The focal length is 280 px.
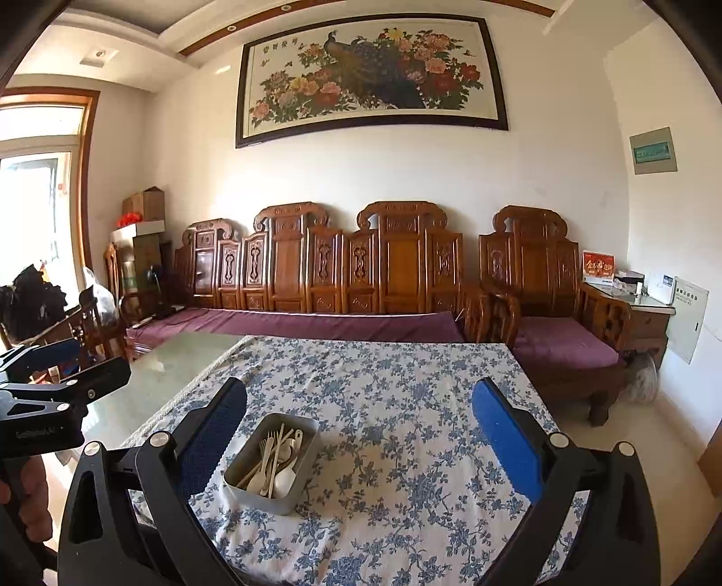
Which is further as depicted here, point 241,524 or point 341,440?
point 341,440

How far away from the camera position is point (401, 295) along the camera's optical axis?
5.181ft

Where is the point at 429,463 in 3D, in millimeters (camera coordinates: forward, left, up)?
(453, -133, -301)

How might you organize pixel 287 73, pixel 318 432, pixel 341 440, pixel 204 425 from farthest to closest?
pixel 287 73, pixel 341 440, pixel 318 432, pixel 204 425

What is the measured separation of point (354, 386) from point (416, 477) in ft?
1.10

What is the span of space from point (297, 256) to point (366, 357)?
102.0 centimetres

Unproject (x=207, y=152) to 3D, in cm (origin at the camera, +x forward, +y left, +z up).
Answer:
(166.8, 116.8, 117.1)

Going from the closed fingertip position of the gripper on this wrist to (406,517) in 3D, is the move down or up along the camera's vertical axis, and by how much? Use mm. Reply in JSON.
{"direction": "down", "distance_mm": 301}

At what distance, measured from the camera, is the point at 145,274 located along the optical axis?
1.66m

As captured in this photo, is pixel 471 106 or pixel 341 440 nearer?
pixel 341 440

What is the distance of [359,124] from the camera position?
1.46 metres

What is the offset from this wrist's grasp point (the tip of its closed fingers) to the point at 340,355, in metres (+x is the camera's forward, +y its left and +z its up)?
(0.768, 0.061, -0.130)

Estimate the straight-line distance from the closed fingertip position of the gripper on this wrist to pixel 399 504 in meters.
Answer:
0.38

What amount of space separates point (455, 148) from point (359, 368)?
4.589 feet

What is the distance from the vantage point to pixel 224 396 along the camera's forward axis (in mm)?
95

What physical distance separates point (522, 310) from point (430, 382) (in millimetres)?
1065

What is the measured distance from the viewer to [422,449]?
1.606ft

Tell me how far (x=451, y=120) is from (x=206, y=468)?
6.008 feet

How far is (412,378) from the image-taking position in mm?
749

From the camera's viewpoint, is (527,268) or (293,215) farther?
(293,215)

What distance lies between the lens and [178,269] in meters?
1.88

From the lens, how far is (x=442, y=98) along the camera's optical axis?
1301mm

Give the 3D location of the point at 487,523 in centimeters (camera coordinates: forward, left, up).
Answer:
(30.1, -20.1, -34.5)

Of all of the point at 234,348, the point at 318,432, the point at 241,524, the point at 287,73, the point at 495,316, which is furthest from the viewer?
the point at 287,73

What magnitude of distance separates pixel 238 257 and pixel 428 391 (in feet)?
5.22

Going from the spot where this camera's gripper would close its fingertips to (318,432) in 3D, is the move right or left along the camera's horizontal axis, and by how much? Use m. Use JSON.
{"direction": "left", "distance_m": 0.079}

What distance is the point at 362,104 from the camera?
1405mm
